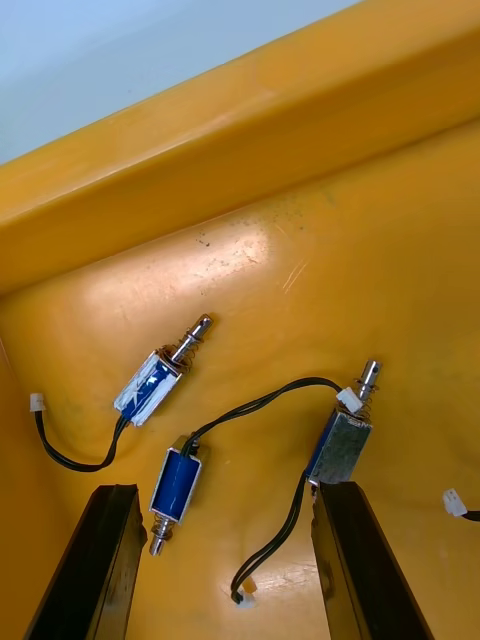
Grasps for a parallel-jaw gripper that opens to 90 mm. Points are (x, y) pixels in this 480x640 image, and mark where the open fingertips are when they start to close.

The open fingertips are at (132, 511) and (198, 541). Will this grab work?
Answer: Yes

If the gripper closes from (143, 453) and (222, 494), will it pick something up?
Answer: Yes

